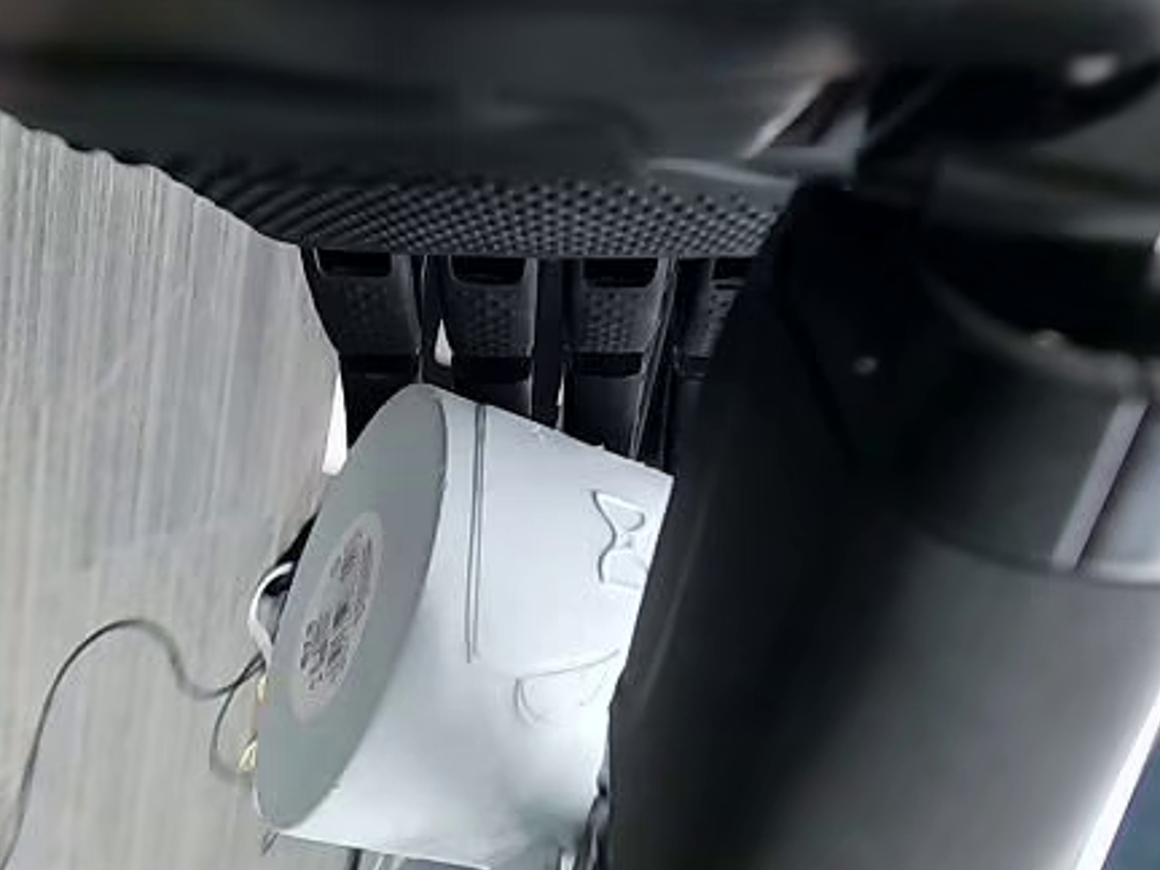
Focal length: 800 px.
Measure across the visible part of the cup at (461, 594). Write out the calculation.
True span ≈ 6.3 cm
Opposite edges: (396, 854), (508, 414)
Apparent span = √((508 - 396)² + (854 - 414)²) = 454 px
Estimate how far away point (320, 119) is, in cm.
5.0
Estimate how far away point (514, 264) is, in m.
0.129
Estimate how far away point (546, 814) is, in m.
0.104
